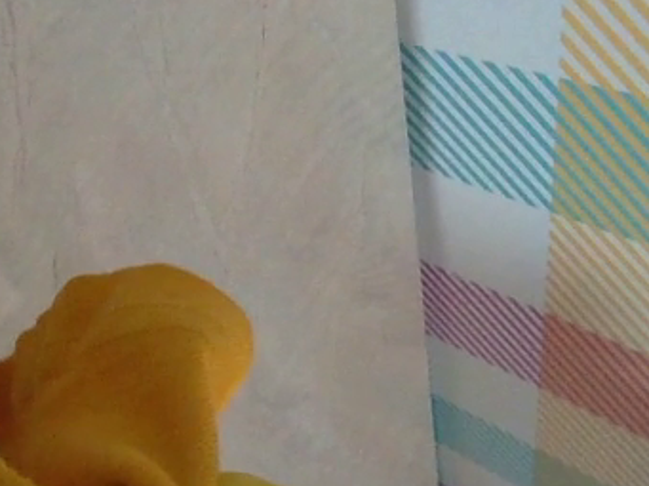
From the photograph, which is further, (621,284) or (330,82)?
(621,284)

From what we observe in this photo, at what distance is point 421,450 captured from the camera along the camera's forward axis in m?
0.653

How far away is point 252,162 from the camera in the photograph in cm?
32.4

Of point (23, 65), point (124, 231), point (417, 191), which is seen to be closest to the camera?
point (23, 65)

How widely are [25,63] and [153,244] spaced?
9.7cm

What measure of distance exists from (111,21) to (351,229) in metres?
0.207

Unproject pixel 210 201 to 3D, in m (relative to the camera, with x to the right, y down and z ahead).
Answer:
(-0.048, -0.018, 0.311)

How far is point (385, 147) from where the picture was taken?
41.0cm

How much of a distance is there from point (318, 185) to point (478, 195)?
0.112 metres

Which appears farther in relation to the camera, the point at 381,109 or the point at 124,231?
the point at 381,109

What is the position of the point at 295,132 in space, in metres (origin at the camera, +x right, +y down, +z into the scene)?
(-0.013, -0.050, 0.340)

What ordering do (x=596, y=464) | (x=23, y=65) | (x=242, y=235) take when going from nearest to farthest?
(x=23, y=65) → (x=242, y=235) → (x=596, y=464)

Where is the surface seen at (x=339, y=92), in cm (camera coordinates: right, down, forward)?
(0.6, -7.1, 35.7)

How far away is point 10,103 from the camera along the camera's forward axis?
21.8 cm

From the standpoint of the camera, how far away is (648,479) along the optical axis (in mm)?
543

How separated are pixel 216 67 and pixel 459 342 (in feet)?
1.130

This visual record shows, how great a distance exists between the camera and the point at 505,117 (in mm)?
388

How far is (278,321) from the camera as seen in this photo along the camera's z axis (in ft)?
1.286

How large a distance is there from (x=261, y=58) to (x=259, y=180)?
0.183ft

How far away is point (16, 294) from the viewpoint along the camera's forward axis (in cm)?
24.7

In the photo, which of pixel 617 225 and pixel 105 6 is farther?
pixel 617 225

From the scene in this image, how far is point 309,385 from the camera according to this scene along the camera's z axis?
1.473ft

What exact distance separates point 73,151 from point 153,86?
0.039 m
